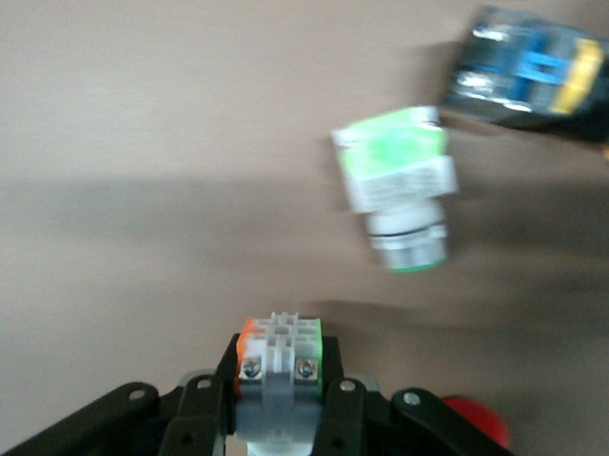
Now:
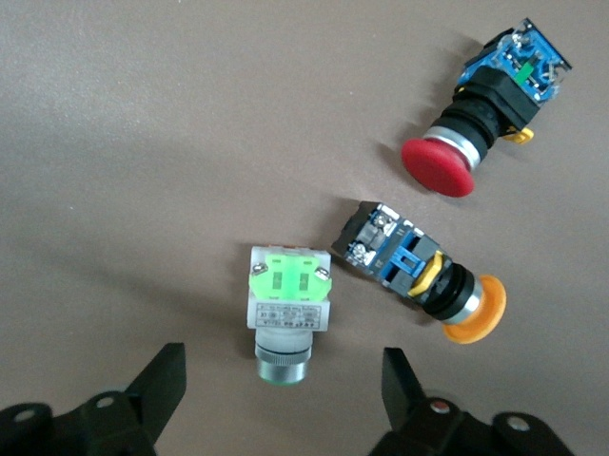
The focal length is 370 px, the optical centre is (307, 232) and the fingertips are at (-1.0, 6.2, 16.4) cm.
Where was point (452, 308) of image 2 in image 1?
out of view
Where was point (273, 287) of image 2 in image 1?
[373, 159]
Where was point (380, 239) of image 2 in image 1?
[495, 53]
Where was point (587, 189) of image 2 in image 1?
out of view
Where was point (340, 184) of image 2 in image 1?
[422, 29]
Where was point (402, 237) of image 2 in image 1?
[525, 37]
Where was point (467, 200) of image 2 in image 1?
out of view
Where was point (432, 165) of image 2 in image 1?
out of view
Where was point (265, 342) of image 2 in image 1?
[385, 227]
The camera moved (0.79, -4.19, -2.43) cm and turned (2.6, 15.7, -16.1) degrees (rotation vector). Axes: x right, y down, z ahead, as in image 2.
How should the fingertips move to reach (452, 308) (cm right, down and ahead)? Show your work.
Match in image 1: out of view, so can't triangulate
Estimated depth: about 17.0 cm
Right of the camera = (x - centre x) * depth / focal length = (452 - 307) * 17.0 / 370 = 6.7 cm
Down from the camera = (y - centre y) * depth / focal length = (308 - 232) * 17.0 / 370 = 3.5 cm
Offset = (right, down, depth) - fingertips = (6.7, 3.5, 17.0) - (-1.0, 6.2, 16.4) = (7.7, -2.7, 0.6) cm
Would closing now pinch that exact spot? no
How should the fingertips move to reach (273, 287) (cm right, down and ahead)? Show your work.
Match in image 1: (373, 159)
Lens distortion: small
Without the rotation = (373, 159) rotated by (-2.6, -15.7, 16.1) degrees = (287, 184)
Parallax in y = 184 - 287 = -103 px
Pixels from centre = 184 - 232 = -48 px
Depth = (focal length * move down - pixels from centre * move ahead) / parallax = (370 * (-4.19) - (-48) * (-2.43)) / (-103) = (-1550.3 - 116.64) / (-103) = -1666.94 / (-103) = 16.2 cm
Right of the camera = (x - centre x) * depth / focal length = (273 - 307) * 16.2 / 370 = -1.5 cm
Down from the camera = (y - centre y) * depth / focal length = (287 - 232) * 16.2 / 370 = 2.4 cm
Offset = (right, down, depth) - fingertips = (-1.5, 2.4, 16.2) - (-1.0, 6.2, 16.4) = (-0.5, -3.8, -0.2) cm
Would closing now pinch that exact spot? no
